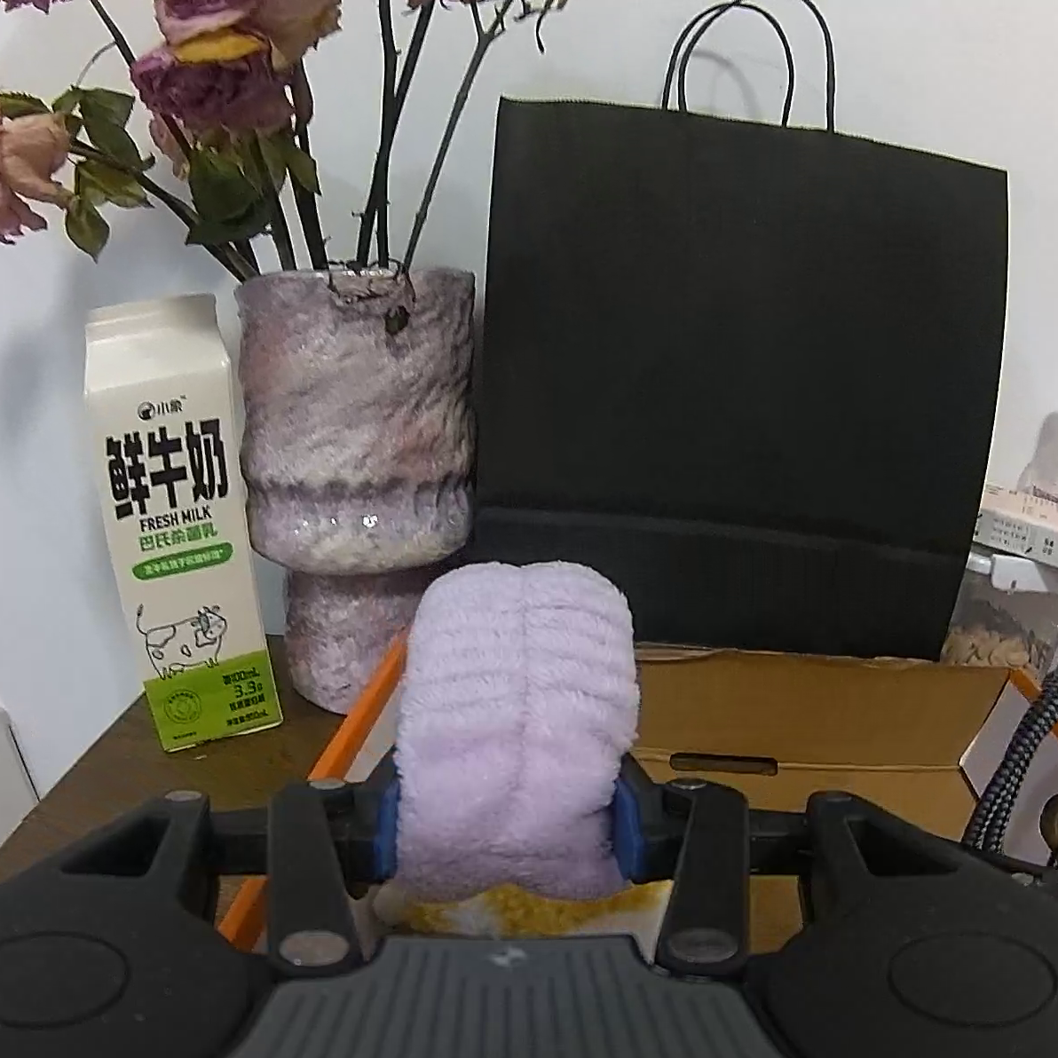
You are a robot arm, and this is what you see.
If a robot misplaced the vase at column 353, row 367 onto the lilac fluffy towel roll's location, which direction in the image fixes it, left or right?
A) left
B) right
A
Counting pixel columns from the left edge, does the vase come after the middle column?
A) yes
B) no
B
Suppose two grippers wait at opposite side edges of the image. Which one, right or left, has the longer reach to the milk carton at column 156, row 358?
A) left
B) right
B
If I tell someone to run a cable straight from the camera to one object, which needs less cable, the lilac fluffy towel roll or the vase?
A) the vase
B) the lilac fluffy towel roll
B
